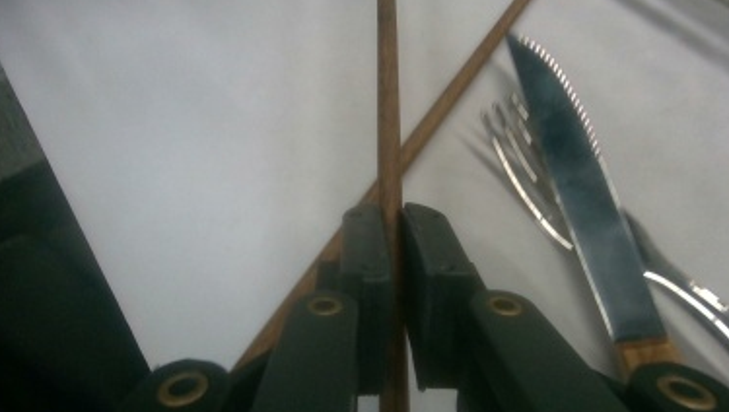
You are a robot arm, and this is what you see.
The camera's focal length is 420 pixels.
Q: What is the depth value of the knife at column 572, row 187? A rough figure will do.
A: Roughly 13 cm
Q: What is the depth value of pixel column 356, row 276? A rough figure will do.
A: Roughly 7 cm
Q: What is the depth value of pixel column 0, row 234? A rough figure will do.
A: Roughly 26 cm
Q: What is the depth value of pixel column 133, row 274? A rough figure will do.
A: Roughly 13 cm
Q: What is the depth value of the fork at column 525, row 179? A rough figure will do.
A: Roughly 14 cm
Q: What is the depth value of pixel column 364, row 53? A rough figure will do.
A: Roughly 17 cm
